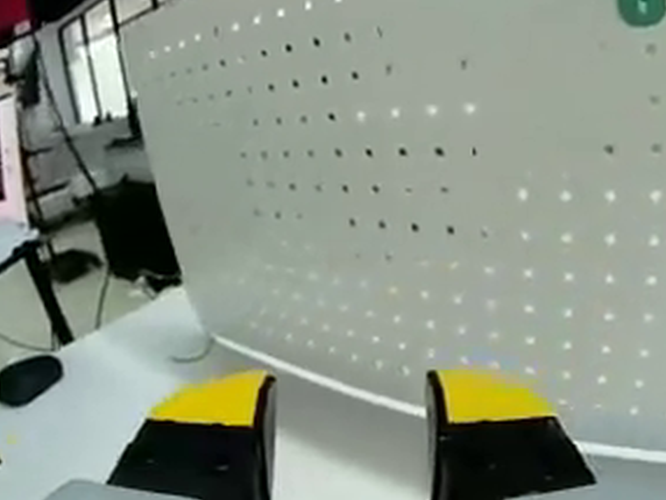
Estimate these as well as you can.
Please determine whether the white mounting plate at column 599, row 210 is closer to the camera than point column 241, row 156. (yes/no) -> yes
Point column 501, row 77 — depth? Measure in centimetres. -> around 24.1 centimetres
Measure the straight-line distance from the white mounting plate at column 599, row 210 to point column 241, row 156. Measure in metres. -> around 0.282 metres
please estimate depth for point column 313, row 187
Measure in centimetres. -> around 36.6 centimetres
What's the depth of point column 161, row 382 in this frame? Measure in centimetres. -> around 51.3 centimetres
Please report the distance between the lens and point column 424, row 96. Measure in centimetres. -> around 27.5 centimetres
